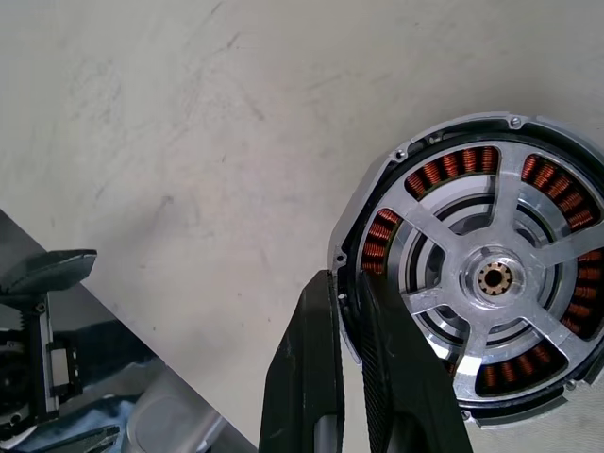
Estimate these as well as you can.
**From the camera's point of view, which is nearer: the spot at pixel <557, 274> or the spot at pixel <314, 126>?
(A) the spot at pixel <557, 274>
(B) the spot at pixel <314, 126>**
(A) the spot at pixel <557, 274>

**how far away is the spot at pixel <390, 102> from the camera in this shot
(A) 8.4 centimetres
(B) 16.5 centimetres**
(B) 16.5 centimetres

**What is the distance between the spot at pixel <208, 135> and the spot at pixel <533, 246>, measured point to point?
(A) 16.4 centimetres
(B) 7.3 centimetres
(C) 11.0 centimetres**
(A) 16.4 centimetres

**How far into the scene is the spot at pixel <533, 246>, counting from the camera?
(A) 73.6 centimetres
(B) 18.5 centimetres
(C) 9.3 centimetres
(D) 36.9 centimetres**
(C) 9.3 centimetres

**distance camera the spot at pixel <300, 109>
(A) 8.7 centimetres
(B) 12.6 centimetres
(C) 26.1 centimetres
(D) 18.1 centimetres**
(D) 18.1 centimetres

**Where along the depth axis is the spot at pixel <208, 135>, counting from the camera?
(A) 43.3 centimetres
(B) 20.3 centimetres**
(B) 20.3 centimetres

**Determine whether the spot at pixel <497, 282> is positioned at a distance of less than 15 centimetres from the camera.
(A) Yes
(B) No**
(A) Yes

